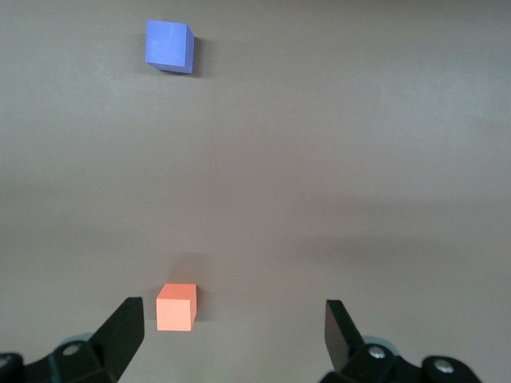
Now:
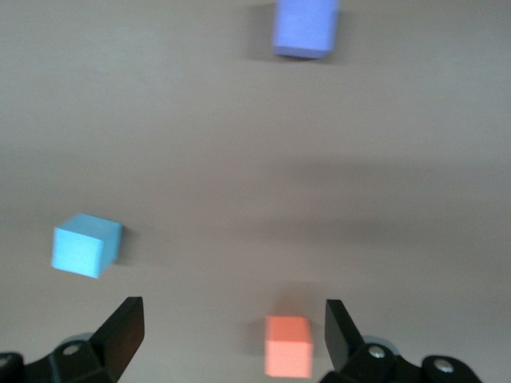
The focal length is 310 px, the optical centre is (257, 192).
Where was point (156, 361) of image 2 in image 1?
[71, 326]
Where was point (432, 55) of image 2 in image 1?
[276, 72]
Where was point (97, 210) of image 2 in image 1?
[19, 192]
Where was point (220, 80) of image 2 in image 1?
[117, 89]
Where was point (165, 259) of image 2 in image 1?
[77, 234]
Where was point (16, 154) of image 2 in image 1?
out of view
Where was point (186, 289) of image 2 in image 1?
[95, 260]
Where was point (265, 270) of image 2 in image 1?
[160, 243]
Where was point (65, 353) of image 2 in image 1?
on the gripper
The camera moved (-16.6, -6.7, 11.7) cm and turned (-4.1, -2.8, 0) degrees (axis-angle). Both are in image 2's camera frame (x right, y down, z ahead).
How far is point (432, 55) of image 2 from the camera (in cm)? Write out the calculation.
Same point in image 1: (276, 72)
Lens distortion: small
Without the rotation = (276, 72) rotated by (4.1, 2.8, 0) degrees = (292, 45)
Shift in x = 292 − 432 = -140 px
Pixels from centre = 292 − 257 = 35 px
Depth = (focal length × move right − pixels from centre × move ahead) / shift = (310 × (-16.6) − 35 × 11.7) / (-140) = (-5146 − 409.5) / (-140) = -5555.5 / (-140) = 39.7 cm
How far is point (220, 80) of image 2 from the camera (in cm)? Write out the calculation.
Same point in image 1: (117, 89)
Lens distortion: small
Without the rotation = (117, 89) rotated by (4.1, 2.8, 0) degrees = (131, 66)
Shift in x = 131 − 220 = -89 px
Pixels from centre = 131 − 257 = -126 px
Depth = (focal length × move right − pixels from centre × move ahead) / shift = (310 × (-16.6) − (-126) × 11.7) / (-89) = (-5146 − (-1474.2)) / (-89) = -3671.8 / (-89) = 41.3 cm
